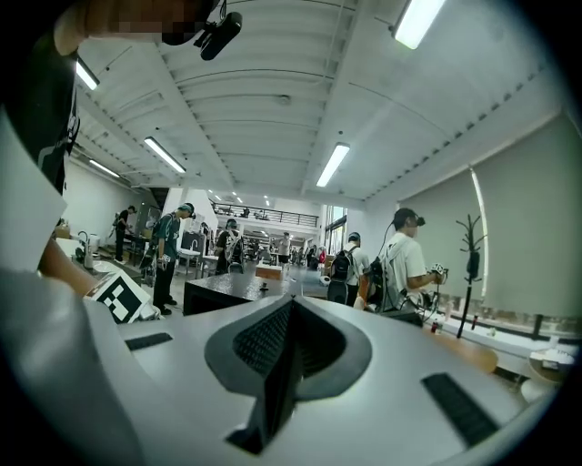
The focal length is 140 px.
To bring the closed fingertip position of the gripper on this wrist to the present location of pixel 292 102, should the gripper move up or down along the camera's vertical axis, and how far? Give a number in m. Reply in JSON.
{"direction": "up", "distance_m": 1.525}

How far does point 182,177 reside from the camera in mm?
3104

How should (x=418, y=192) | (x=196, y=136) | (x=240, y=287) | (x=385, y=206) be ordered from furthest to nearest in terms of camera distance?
(x=385, y=206), (x=418, y=192), (x=196, y=136), (x=240, y=287)

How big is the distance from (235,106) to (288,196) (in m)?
2.41

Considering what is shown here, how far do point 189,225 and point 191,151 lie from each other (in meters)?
2.15

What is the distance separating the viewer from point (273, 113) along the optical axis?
1.45m

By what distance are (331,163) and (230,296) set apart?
2.03 m

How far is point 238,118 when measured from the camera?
5.030 ft

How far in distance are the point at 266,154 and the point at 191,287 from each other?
2.51 metres

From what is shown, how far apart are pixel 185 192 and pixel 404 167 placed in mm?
5154

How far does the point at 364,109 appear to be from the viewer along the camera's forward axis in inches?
46.96

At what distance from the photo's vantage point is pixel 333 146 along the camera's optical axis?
1925mm

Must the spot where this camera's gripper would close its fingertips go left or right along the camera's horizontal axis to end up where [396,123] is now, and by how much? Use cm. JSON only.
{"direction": "right", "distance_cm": 129.1}

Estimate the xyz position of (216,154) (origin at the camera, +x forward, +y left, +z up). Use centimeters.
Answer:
(226.8, 150.2, 144.2)

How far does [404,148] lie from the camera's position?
1.61 meters

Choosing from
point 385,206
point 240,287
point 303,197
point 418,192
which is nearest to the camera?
point 240,287

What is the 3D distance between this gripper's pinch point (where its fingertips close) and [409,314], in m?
0.46

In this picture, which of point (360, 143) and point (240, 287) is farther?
point (360, 143)

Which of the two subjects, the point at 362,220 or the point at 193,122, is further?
the point at 362,220

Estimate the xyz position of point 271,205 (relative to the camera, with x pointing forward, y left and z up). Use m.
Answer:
(4.738, 0.808, 0.826)

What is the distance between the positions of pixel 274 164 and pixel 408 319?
2.90 meters

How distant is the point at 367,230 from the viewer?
3481 mm

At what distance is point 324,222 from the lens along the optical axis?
4.82 meters

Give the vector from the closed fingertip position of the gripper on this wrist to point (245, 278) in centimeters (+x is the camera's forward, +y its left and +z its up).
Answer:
(46.8, 21.4, -17.1)

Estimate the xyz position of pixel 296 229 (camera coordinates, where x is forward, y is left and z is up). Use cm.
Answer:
(478.1, -8.4, -3.5)

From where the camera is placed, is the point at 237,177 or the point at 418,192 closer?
the point at 418,192

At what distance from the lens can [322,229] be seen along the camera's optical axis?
190.54 inches
